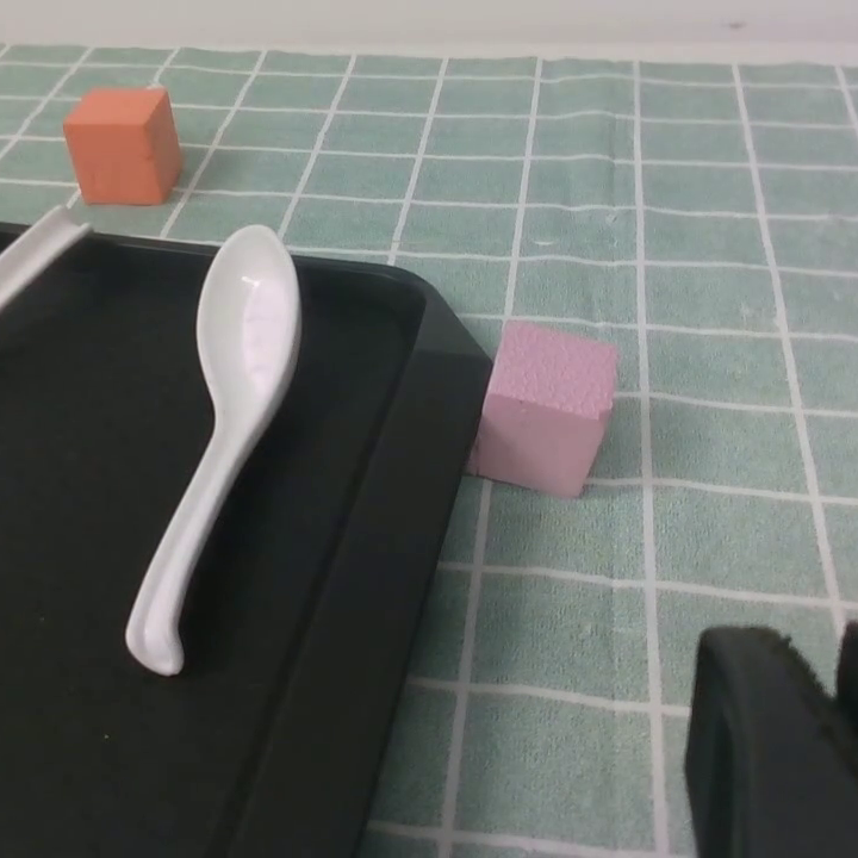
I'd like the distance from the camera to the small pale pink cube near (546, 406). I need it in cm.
28.9 centimeters
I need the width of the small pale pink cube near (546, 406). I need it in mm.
33 millimeters
